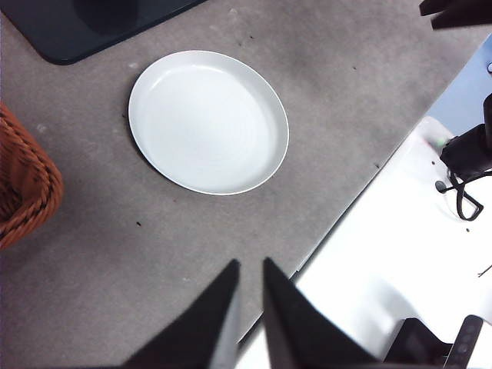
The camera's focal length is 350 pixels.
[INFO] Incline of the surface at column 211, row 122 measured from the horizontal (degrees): 1
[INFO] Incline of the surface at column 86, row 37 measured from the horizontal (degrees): 1
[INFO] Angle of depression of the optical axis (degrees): 62
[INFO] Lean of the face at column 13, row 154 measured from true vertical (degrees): 23
